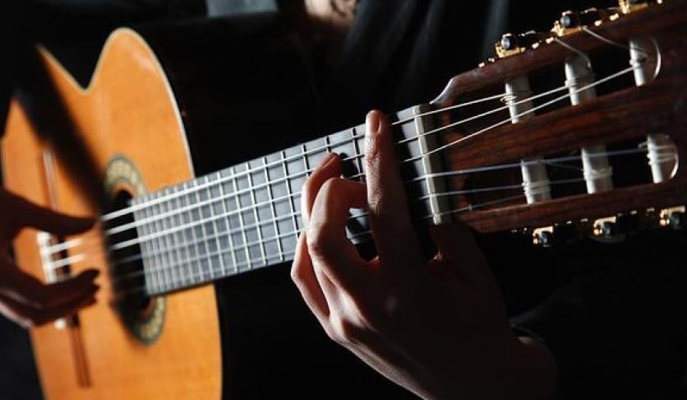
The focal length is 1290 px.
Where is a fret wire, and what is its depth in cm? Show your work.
Pixel: (241, 217)
Edges: (233, 167), (249, 268)
Size in the image = sqrt((249 - 233)^2 + (268 - 167)^2) = 102 px
True size ≈ 5.5 cm
Distance = focal length * true size / size in the image = 1290 * 5.5 / 102 = 69.6 cm
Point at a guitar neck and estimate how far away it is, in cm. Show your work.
Pixel: (260, 209)
Edges: (141, 253), (427, 140)
Size in the image = sqrt((427 - 141)^2 + (253 - 140)^2) = 308 px
True size ≈ 16.4 cm
Distance = focal length * true size / size in the image = 1290 * 16.4 / 308 = 68.7 cm
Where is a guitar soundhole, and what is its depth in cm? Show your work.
Pixel: (129, 255)
Edges: (114, 158), (142, 342)
Size in the image = sqrt((142 - 114)^2 + (342 - 158)^2) = 186 px
True size ≈ 11.9 cm
Distance = focal length * true size / size in the image = 1290 * 11.9 / 186 = 82.5 cm
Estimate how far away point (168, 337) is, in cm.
78.6
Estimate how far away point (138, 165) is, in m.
0.795
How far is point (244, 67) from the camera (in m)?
0.768
